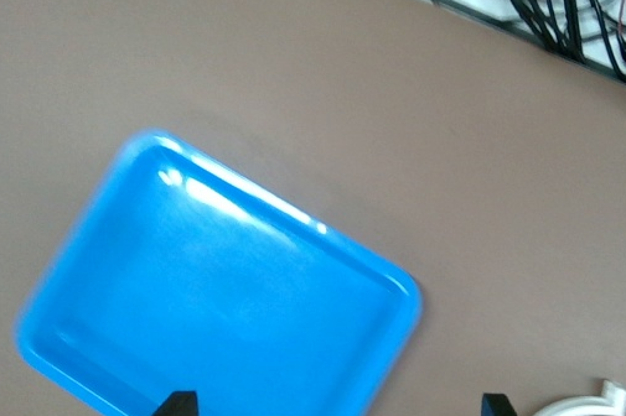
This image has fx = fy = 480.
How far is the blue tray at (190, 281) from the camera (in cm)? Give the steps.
Physical size ≈ 33.2 cm
Edges: (68, 238), (363, 412)
Apparent size = √((363 - 68)² + (412 - 238)²) = 342 px
Depth = focal length × physical size / apparent size = 480 × 33.2 / 342 = 46.6 cm
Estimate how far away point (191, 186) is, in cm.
49.2
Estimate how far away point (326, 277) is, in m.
0.479
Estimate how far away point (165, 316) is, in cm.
48.4
